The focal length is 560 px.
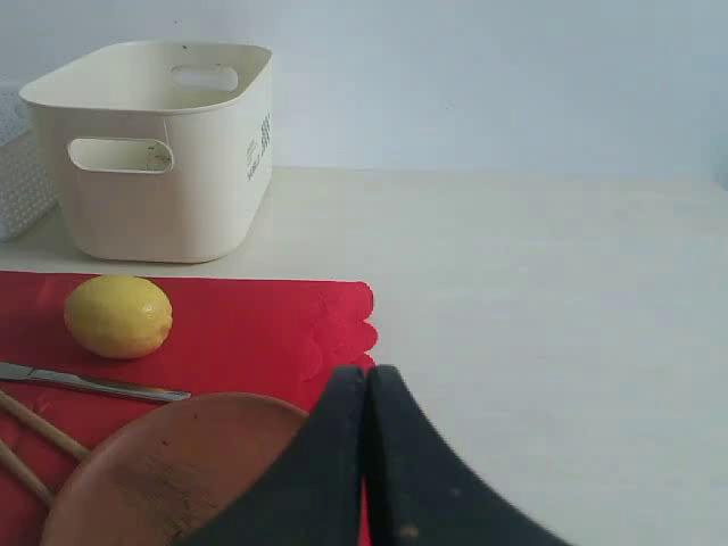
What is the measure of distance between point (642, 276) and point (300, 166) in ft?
1.303

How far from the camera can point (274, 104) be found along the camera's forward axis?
25.85 inches

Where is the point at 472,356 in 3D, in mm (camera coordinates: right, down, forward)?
(80, 76, 406)

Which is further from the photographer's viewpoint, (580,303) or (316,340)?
(580,303)

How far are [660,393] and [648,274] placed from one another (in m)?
0.155

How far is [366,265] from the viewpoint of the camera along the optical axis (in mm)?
504

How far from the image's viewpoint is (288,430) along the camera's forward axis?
12.85 inches

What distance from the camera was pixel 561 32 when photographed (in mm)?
605

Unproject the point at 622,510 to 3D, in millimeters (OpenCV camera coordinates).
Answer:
(141, 140, 306)

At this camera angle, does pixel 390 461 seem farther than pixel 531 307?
No

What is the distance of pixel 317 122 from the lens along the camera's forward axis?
2.186 ft

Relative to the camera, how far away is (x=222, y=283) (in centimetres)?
44.1

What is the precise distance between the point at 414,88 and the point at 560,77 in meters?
0.162

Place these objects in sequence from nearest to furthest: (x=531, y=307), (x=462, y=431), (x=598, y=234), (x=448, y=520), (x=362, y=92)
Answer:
(x=448, y=520), (x=462, y=431), (x=531, y=307), (x=598, y=234), (x=362, y=92)

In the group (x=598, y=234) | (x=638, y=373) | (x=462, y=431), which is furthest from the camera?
(x=598, y=234)

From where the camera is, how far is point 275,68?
0.635m

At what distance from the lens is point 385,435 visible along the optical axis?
88 millimetres

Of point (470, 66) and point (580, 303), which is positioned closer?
point (580, 303)

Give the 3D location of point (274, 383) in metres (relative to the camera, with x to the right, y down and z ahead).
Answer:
(-0.057, 0.087, 0.367)

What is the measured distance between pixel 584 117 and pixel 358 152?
0.265 meters

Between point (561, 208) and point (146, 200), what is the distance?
1.386 feet

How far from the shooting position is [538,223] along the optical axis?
0.584 m

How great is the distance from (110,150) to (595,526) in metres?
0.537
